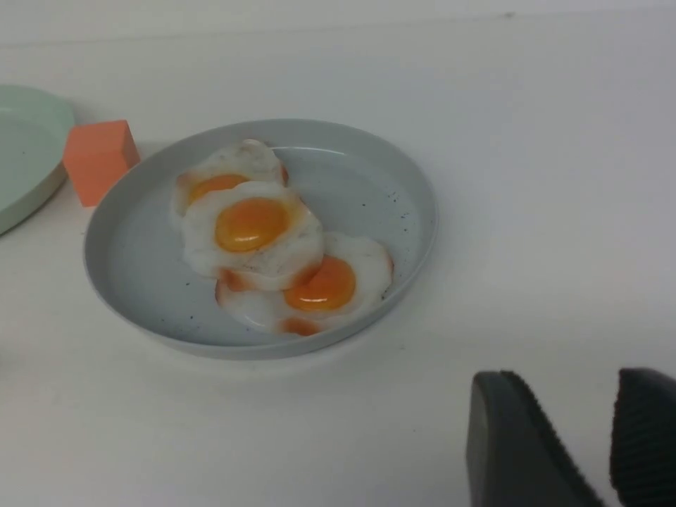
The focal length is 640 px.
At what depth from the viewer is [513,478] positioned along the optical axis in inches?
3.24

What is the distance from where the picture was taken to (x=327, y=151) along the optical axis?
40.1cm

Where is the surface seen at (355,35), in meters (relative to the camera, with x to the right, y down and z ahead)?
(0.014, -0.182, 0.540)

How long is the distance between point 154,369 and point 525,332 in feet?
0.566

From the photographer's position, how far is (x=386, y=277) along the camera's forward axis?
31.2 centimetres

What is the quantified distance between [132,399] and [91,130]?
17.8 cm

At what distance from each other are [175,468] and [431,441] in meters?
0.104

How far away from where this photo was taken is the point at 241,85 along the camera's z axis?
1.604ft

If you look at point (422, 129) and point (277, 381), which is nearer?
point (277, 381)

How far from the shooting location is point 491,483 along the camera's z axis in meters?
0.082

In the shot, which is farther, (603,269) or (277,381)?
(603,269)

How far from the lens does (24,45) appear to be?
0.568m

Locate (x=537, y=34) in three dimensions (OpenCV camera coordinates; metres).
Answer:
(0.158, -0.175, 0.521)

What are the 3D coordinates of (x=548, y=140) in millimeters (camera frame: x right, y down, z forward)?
(132, -71, 411)

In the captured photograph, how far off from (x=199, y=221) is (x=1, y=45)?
0.369 meters

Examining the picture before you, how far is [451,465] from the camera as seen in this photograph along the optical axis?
252mm

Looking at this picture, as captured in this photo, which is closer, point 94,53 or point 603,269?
point 603,269

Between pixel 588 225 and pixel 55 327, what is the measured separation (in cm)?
28.2

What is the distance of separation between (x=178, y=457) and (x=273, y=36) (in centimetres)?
39.5

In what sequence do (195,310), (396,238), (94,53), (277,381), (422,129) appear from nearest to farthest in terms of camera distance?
(277,381) < (195,310) < (396,238) < (422,129) < (94,53)

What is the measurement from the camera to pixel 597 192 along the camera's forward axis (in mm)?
369

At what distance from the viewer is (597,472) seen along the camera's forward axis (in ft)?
0.811

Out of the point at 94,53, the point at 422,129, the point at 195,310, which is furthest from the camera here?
the point at 94,53
